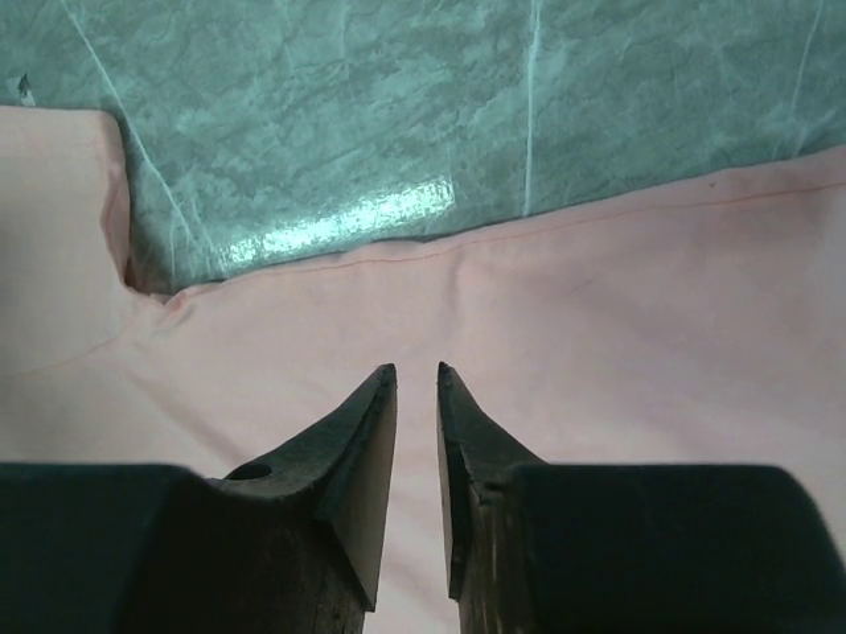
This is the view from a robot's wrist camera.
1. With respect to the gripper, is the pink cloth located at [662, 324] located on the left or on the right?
Looks like right.
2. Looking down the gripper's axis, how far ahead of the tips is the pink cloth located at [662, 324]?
The pink cloth located at [662, 324] is 5.4 cm ahead.
